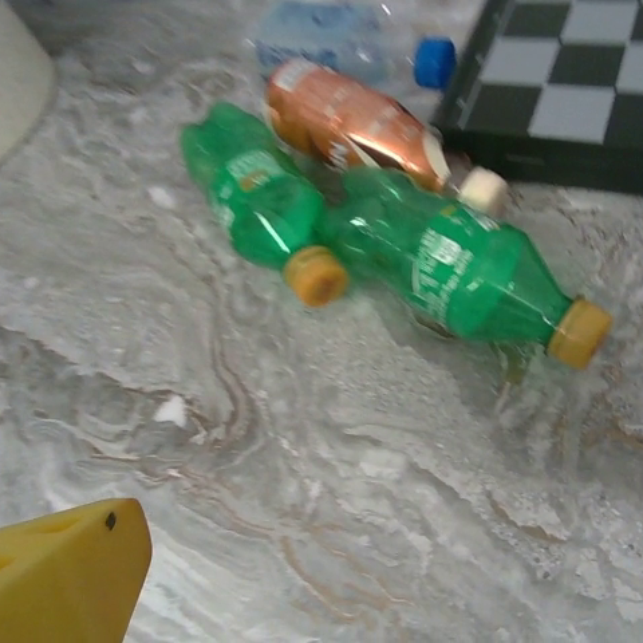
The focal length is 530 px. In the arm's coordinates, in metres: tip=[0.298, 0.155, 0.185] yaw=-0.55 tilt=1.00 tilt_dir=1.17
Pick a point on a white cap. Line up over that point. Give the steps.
White cap: at (482, 193)
Where the gripper would land: (487, 586)
Offset right in the image ≈ 0.019 m
Offset up in the image ≈ 0.195 m
Image right, in the arm's axes = (cos(yaw), sin(yaw)) = (cos(-0.55), sin(-0.55)) = (0.853, -0.523)
Image up, in the arm's axes = (-sin(yaw), cos(yaw)) = (0.523, 0.853)
Move = offset right × image right + offset up × image up = 0.019 × (0.853, -0.523) + 0.195 × (0.523, 0.853) = (0.118, 0.156) m
Goal = tip + move = (0.298, 0.155) + (0.118, 0.156) = (0.416, 0.311) m
Length of the move = √(0.118² + 0.156²) = 0.196 m
Lined up before moving (within 0.02 m)? 0.196 ≥ 0.02, so no
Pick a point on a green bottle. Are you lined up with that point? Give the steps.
Green bottle: at (268, 206)
Where the gripper would land: (487, 586)
Offset right in the image ≈ -0.097 m
Offset up in the image ≈ 0.187 m
Image right, in the arm's axes = (cos(yaw), sin(yaw)) = (cos(-0.55), sin(-0.55)) = (0.853, -0.523)
Image up, in the arm's axes = (-sin(yaw), cos(yaw)) = (0.523, 0.853)
Move = offset right × image right + offset up × image up = -0.097 × (0.853, -0.523) + 0.187 × (0.523, 0.853) = (0.015, 0.210) m
Goal = tip + move = (0.298, 0.155) + (0.015, 0.210) = (0.313, 0.365) m
Length of the move = √(0.015² + 0.210²) = 0.211 m
Lined up (within 0.02 m)? 0.211 ≥ 0.02, so no
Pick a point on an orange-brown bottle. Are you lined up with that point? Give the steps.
Orange-brown bottle: at (331, 117)
Where the gripper would land: (487, 586)
Offset right in the image ≈ -0.063 m
Offset up in the image ≈ 0.249 m
Image right, in the arm's axes = (cos(yaw), sin(yaw)) = (cos(-0.55), sin(-0.55)) = (0.853, -0.523)
Image up, in the arm's axes = (-sin(yaw), cos(yaw)) = (0.523, 0.853)
Move = offset right × image right + offset up × image up = -0.063 × (0.853, -0.523) + 0.249 × (0.523, 0.853) = (0.076, 0.245) m
Goal = tip + move = (0.298, 0.155) + (0.076, 0.245) = (0.374, 0.400) m
Length of the move = √(0.076² + 0.245²) = 0.257 m
Lined up (within 0.02 m)? 0.257 ≥ 0.02, so no
